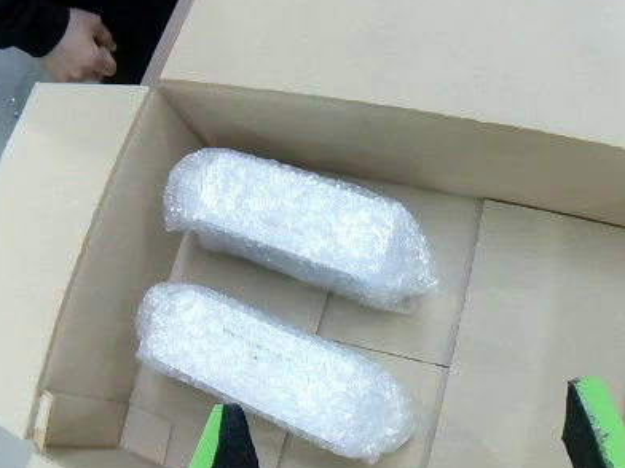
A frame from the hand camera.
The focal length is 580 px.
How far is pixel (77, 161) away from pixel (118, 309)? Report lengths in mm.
104
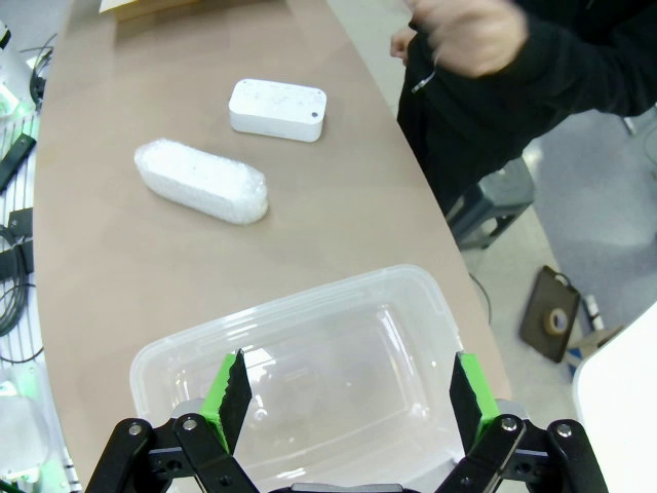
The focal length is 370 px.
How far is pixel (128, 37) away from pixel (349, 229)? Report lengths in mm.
581
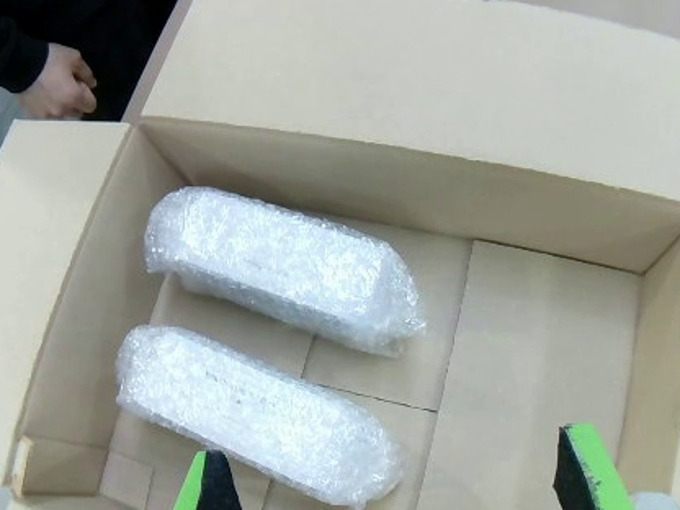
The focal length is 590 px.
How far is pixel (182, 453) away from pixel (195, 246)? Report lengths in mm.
147
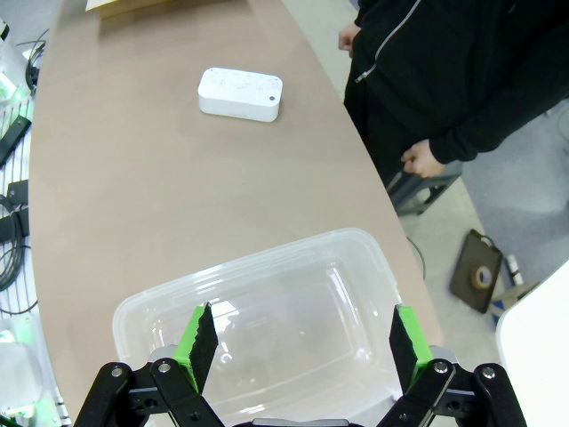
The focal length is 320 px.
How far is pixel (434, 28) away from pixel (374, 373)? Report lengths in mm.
566
